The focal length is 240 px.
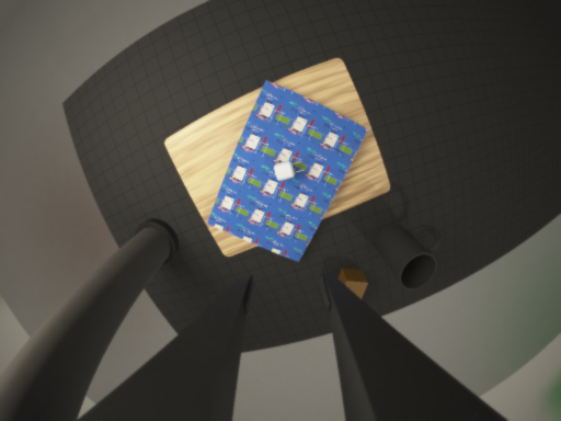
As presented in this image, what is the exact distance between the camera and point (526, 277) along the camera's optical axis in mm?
1322

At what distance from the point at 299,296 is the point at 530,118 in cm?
68.1

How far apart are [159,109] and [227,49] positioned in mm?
147

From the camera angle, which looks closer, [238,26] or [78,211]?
[238,26]

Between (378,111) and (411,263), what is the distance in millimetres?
262

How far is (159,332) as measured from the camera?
57.94 inches

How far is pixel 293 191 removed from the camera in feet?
1.213

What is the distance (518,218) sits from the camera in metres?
0.393

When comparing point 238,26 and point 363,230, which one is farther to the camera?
point 363,230

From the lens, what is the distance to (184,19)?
29.0cm

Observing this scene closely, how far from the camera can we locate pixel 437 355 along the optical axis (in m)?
1.571

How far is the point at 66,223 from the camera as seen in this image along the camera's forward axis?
47.33 inches

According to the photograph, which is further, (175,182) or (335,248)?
(335,248)

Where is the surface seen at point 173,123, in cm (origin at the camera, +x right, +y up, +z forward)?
(-17.4, 14.2, 35.0)

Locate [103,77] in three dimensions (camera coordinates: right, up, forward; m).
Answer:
(-0.330, 0.248, 0.316)

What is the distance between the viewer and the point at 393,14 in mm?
280

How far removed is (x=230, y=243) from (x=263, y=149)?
175mm
